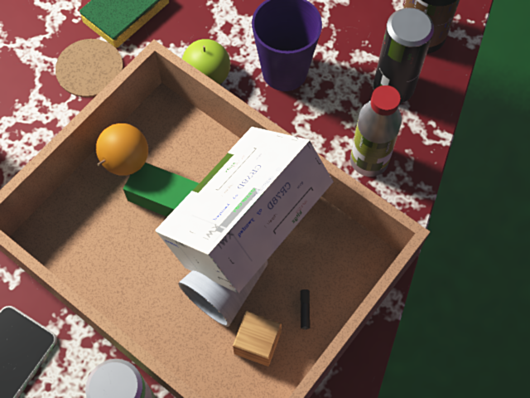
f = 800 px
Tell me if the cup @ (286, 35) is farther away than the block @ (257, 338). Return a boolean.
true
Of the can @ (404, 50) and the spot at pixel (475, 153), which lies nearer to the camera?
the can @ (404, 50)
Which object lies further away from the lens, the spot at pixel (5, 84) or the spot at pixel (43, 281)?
the spot at pixel (5, 84)
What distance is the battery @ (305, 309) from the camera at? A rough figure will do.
35 in
